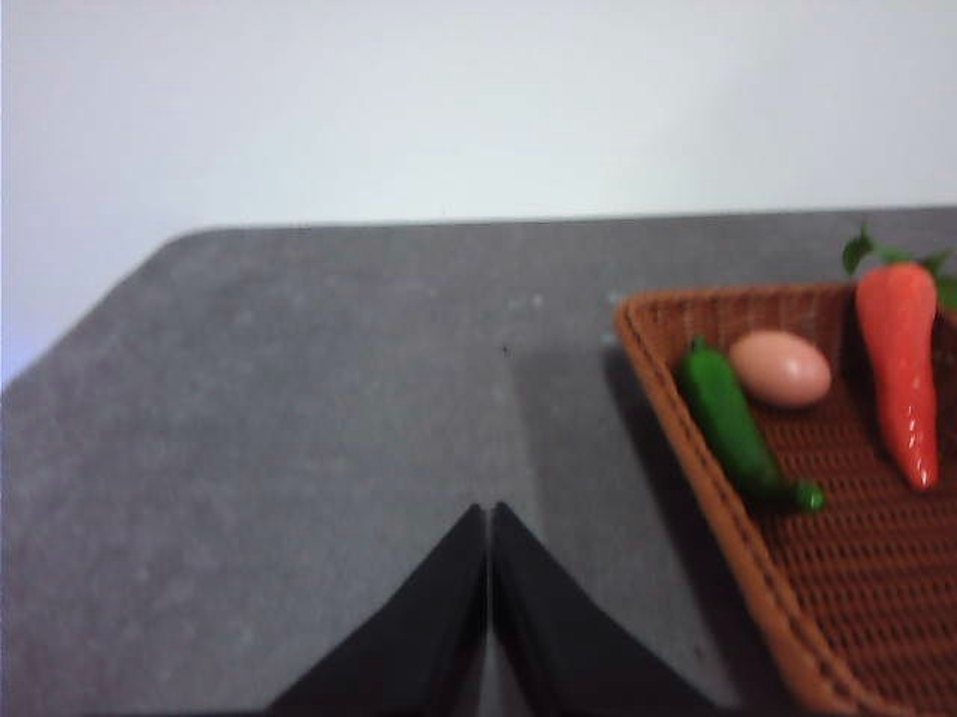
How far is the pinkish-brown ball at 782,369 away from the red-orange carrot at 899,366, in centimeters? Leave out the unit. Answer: 5.8
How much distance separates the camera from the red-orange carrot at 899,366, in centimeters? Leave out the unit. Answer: 36.8
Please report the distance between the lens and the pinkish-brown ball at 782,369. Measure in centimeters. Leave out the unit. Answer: 38.6
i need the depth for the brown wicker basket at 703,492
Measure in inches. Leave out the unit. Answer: 10.8
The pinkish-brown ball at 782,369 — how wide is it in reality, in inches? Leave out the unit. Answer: 1.8
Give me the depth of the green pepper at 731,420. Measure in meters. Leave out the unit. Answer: 0.357
